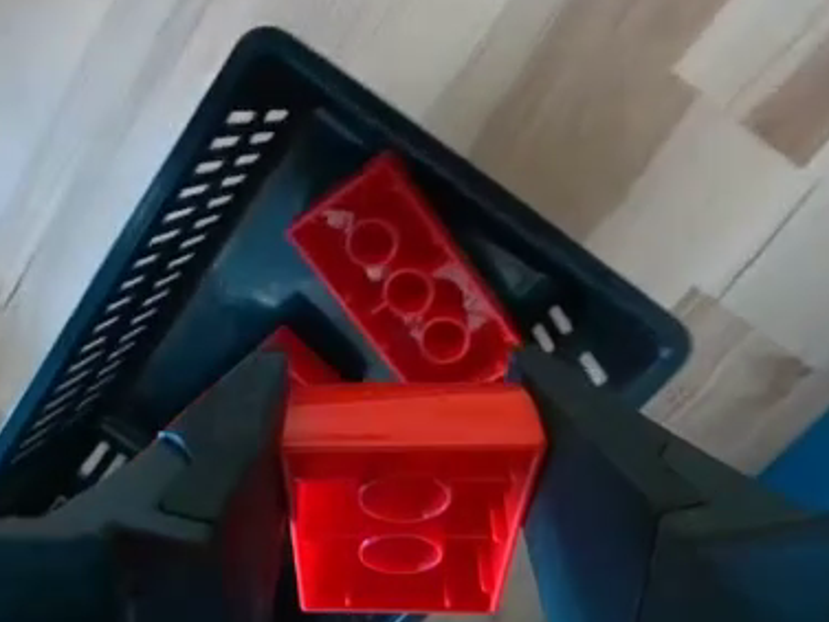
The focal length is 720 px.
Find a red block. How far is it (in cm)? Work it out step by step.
Position in the image: (410, 497)
Opposite edges: (288, 495), (528, 498)
Apparent size = √((528 − 288)² + (498 − 495)²) = 240 px
Actual size ≈ 3.0 cm
Depth = focal length × actual size ÷ apparent size = 720 × 3.0 ÷ 240 = 9.0 cm
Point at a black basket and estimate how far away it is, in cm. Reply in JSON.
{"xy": [152, 335], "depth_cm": 21.7}
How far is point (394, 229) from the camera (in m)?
0.184
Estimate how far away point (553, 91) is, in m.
0.189
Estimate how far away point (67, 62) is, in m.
0.203
